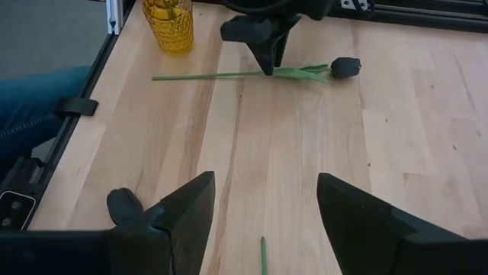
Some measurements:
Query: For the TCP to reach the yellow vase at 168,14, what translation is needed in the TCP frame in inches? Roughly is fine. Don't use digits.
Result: Five inches to the left, four inches up, twelve inches forward.
